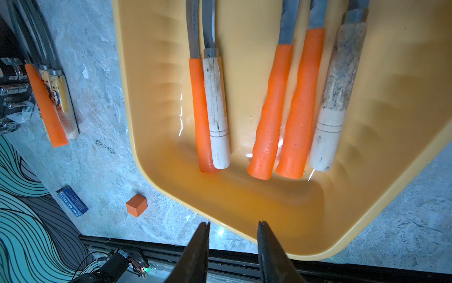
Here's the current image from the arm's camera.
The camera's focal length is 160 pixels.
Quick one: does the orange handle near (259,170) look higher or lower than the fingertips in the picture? Higher.
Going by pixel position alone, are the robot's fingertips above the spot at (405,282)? Yep.
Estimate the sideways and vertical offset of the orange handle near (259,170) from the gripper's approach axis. 3.5 cm right and 3.2 cm down.
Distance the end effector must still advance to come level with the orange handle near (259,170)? Approximately 9.9 cm.
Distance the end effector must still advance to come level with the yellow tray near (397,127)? Approximately 4.5 cm.
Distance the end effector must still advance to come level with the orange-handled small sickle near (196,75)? Approximately 13.3 cm.
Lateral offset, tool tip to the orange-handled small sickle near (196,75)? 4.0 cm left.
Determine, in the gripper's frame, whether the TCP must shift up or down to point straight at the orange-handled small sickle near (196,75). Up.
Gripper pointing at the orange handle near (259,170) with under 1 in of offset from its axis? Nope.
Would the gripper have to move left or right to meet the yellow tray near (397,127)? Right.
